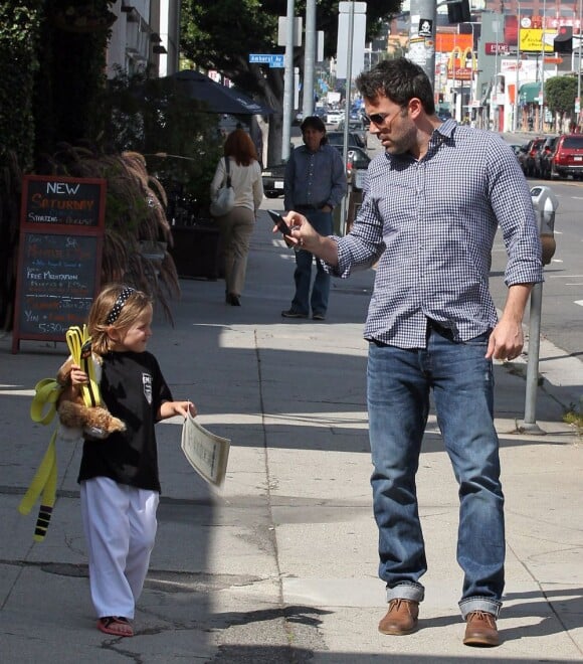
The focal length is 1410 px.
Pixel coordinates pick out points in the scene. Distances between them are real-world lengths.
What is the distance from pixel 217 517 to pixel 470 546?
1940 millimetres

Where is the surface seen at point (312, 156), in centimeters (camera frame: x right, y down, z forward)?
(19, -161, 1297)

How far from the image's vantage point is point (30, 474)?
7020 millimetres

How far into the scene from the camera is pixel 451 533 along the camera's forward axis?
6.33 m

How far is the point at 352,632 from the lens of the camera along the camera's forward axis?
16.5 ft

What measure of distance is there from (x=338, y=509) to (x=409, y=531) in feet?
6.00

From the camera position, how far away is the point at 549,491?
7.17 m

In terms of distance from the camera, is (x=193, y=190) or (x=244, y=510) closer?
(x=244, y=510)

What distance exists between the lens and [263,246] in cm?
2311

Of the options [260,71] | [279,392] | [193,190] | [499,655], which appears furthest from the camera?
[260,71]

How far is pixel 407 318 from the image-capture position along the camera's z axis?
488 centimetres

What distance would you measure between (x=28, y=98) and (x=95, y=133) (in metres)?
3.06

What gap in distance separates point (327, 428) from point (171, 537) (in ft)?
8.54

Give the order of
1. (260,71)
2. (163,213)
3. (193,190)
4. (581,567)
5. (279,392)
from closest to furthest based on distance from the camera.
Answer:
(581,567)
(279,392)
(163,213)
(193,190)
(260,71)

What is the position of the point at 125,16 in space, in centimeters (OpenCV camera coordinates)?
(-283, -536, 2402)

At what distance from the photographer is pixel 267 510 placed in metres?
6.69

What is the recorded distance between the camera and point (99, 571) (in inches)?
188

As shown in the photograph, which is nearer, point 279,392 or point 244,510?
point 244,510

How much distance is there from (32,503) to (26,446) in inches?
103

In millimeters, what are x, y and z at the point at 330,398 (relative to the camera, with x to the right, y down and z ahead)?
(263, 454, 9594)

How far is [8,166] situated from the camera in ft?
35.4

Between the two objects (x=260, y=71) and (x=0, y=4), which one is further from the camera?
(x=260, y=71)

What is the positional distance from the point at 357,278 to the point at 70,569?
43.8ft
